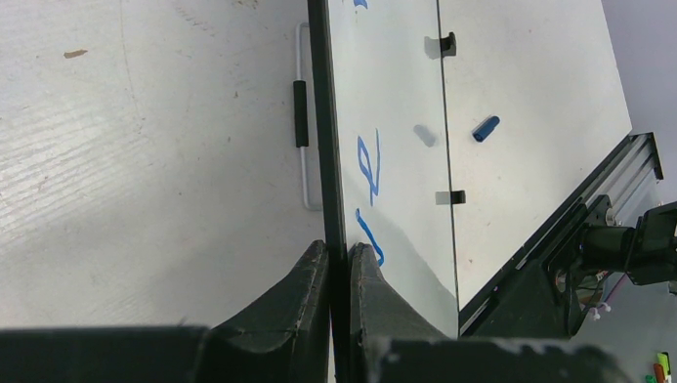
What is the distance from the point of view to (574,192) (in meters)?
0.584

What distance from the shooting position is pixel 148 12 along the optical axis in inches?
11.34

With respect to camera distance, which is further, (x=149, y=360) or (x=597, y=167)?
(x=597, y=167)

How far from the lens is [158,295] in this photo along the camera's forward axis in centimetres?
28.2

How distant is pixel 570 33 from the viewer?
0.587 meters

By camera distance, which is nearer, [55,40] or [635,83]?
[55,40]

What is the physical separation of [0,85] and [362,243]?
0.767ft

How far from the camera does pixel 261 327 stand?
0.077 metres

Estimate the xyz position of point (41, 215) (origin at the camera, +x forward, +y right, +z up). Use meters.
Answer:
(0.250, -0.172, -0.014)

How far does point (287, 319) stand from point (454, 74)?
0.421 metres

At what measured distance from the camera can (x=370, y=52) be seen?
17.3cm

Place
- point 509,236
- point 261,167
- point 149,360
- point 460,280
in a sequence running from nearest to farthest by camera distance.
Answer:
point 149,360 → point 261,167 → point 460,280 → point 509,236

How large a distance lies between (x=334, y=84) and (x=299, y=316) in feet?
0.255

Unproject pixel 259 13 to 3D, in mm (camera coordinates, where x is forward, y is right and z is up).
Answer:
(331, -60, 137)

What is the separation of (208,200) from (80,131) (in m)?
0.088

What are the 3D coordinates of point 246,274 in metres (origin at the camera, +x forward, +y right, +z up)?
(0.315, -0.068, -0.061)

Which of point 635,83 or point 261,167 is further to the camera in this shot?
point 635,83

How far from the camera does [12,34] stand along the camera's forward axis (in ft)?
0.814

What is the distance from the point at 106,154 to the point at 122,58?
0.063 m

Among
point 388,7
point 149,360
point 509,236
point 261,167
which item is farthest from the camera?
point 509,236

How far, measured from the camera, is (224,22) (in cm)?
31.6

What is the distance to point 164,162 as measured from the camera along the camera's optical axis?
0.288 metres

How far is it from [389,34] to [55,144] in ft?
0.672
